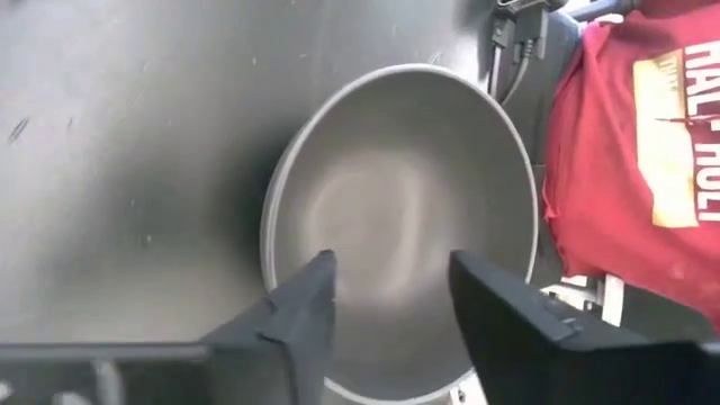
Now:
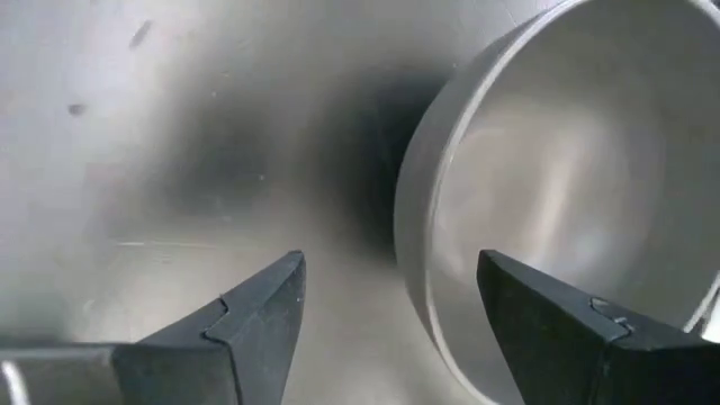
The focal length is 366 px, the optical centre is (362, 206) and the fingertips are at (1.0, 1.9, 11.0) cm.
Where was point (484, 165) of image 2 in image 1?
[351, 199]
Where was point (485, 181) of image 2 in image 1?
[357, 214]
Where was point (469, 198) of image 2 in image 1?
[345, 228]
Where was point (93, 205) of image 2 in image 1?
out of view
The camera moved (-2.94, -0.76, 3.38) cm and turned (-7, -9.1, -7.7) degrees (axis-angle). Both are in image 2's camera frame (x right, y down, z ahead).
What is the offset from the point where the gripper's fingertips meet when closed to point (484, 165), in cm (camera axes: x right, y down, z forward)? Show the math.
In image 1: (351, 199)
Lens distortion: small
With the camera's turn undone = (351, 199) rotated by (7, 9.1, 7.7) degrees = (414, 156)
Parallax in x = 414 − 484 = -70 px
Pixels from centre = 414 − 362 = 52 px
Depth = (focal length × move right − pixels from centre × move ahead) ÷ parallax = (366 × (-2.94) − 52 × 3.38) ÷ (-70) = (-1076.04 − 175.76) ÷ (-70) = -1251.8 ÷ (-70) = 17.9 cm
Right of the camera = (x − centre x) × depth ÷ focal length = (484 − 362) × 17.9 ÷ 366 = 6.0 cm
Down from the camera = (y − centre y) × depth ÷ focal length = (165 − 206) × 17.9 ÷ 366 = -2.0 cm
Offset = (right, down, depth) − fingertips = (6.0, -2.0, 17.9) − (1.0, 1.9, 11.0) = (5.0, -3.9, 6.9) cm
Between the fingers? no
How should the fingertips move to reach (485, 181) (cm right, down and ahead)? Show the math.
In image 1: (357, 214)
Lens distortion: small
With the camera's turn undone = (357, 214) rotated by (7, 9.1, 7.7) degrees = (418, 172)
Parallax in x = 418 − 485 = -67 px
Pixels from centre = 418 − 362 = 56 px
Depth = (focal length × move right − pixels from centre × move ahead) ÷ parallax = (366 × (-2.94) − 56 × 3.38) ÷ (-67) = (-1076.04 − 189.28) ÷ (-67) = -1265.32 ÷ (-67) = 18.9 cm
Right of the camera = (x − centre x) × depth ÷ focal length = (485 − 362) × 18.9 ÷ 366 = 6.4 cm
Down from the camera = (y − centre y) × depth ÷ focal length = (181 − 206) × 18.9 ÷ 366 = -1.3 cm
Offset = (right, down, depth) − fingertips = (6.4, -1.3, 18.9) − (1.0, 1.9, 11.0) = (5.4, -3.2, 7.9) cm
Between the fingers? no
